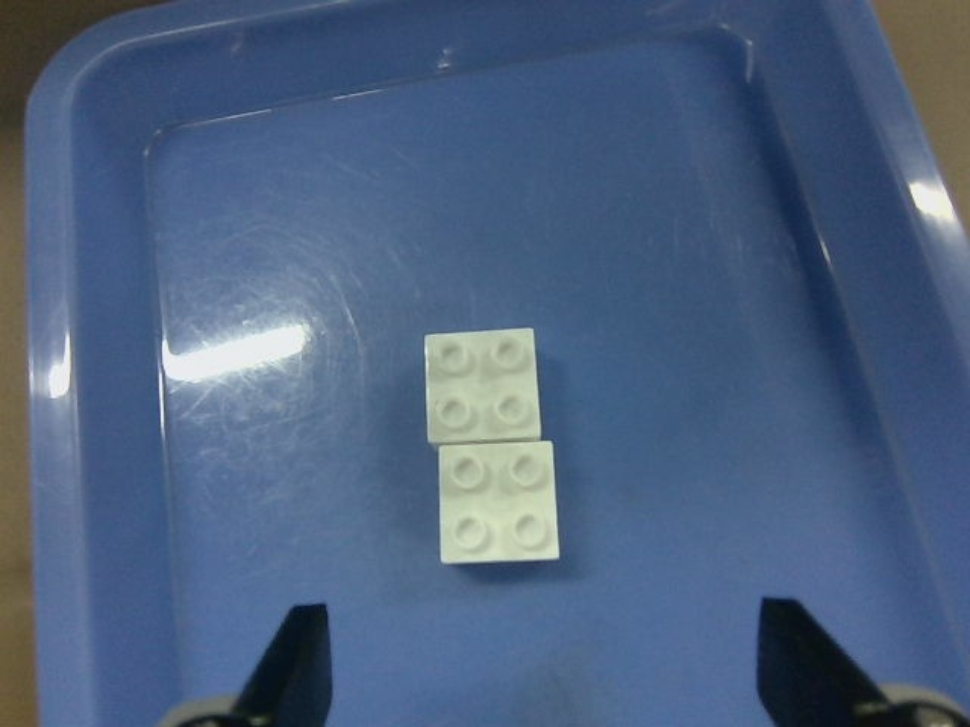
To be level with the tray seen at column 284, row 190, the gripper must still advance 93 millimeters.
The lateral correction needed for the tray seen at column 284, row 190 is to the left.
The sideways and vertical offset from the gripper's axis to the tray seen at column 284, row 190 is 82 millimeters left and 107 millimeters up.
